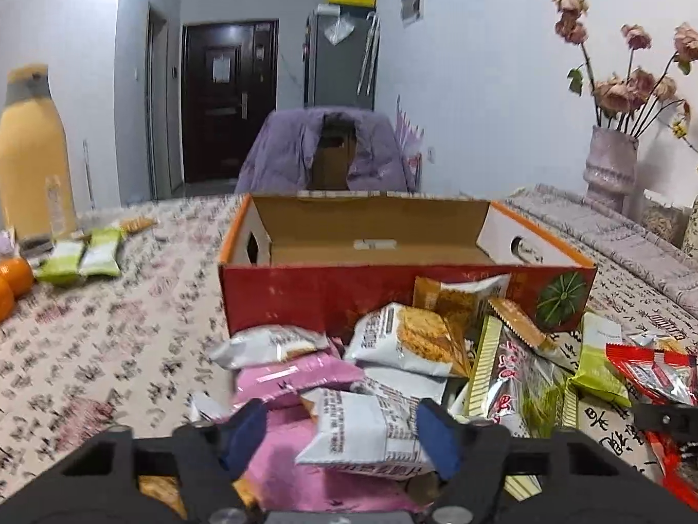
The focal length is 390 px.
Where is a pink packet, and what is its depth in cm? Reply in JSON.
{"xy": [277, 383], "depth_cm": 20.7}
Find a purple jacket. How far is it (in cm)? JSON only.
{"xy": [280, 157], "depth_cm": 120.3}
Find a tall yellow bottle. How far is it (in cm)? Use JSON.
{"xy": [31, 143], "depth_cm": 39.9}
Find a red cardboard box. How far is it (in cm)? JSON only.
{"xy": [311, 243], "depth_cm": 48.3}
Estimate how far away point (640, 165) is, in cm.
70.1
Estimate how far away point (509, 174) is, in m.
1.31
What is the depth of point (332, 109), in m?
1.19
